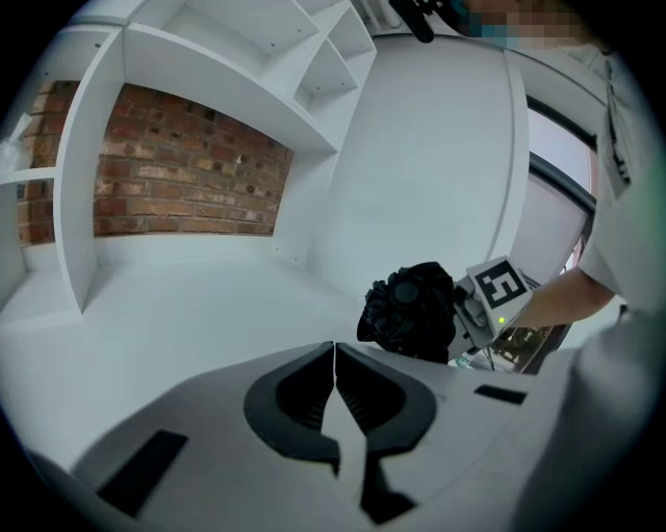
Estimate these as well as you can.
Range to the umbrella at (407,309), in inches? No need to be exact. 5
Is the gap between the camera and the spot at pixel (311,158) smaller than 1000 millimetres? yep
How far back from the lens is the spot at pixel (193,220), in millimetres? 479
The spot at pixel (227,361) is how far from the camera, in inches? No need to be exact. 8
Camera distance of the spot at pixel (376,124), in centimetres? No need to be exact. 72
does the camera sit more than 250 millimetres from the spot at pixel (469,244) yep
